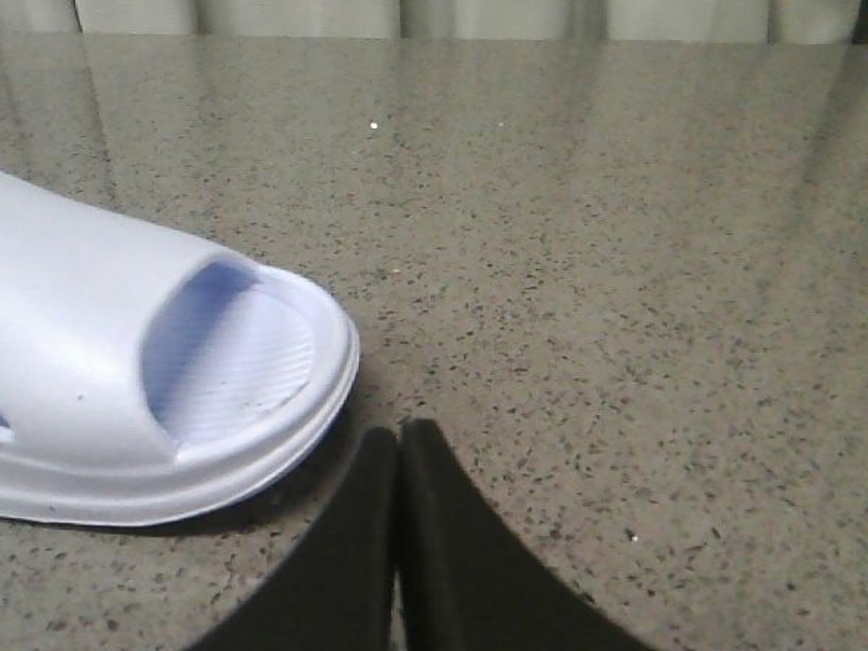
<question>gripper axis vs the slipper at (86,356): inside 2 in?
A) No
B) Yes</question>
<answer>A) No</answer>
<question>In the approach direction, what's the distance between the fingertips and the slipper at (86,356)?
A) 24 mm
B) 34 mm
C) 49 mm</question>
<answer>C) 49 mm</answer>
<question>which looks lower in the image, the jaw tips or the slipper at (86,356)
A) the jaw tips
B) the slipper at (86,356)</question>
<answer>A) the jaw tips</answer>
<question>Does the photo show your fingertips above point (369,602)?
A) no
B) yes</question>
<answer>B) yes</answer>
